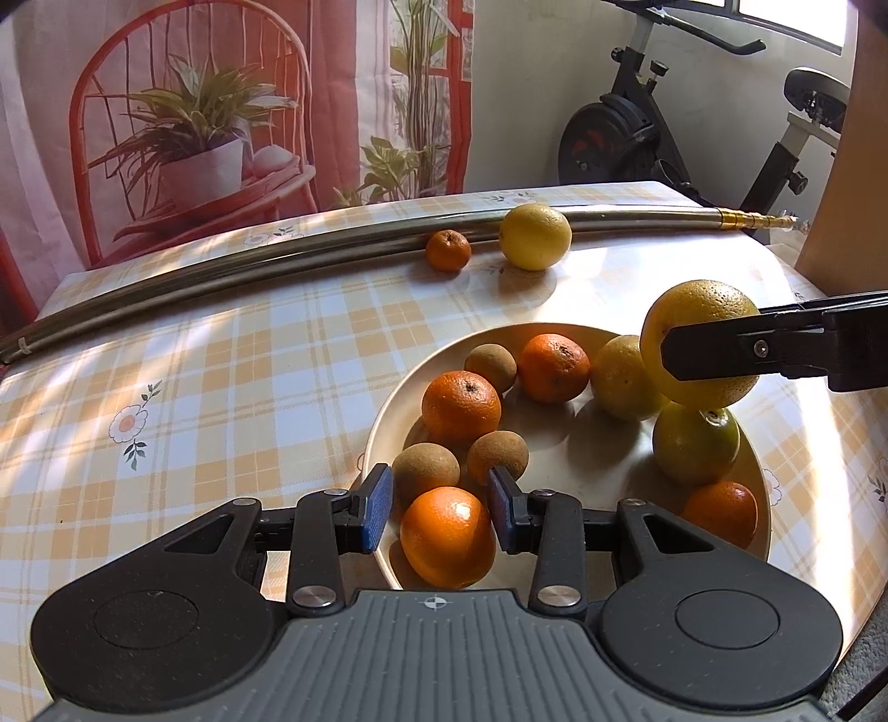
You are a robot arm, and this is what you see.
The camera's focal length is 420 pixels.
Weighing the wooden bowl at pixel (x=587, y=455) against the yellow lemon at pixel (x=534, y=234) for camera distance, the nearer is the wooden bowl.
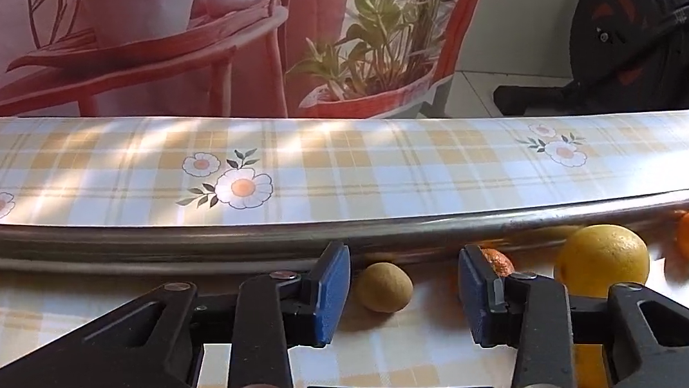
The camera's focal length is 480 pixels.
Weighing the exercise bike at pixel (x=648, y=46) against the small brown round fruit at pixel (x=383, y=287) for camera distance, the nearer is the small brown round fruit.
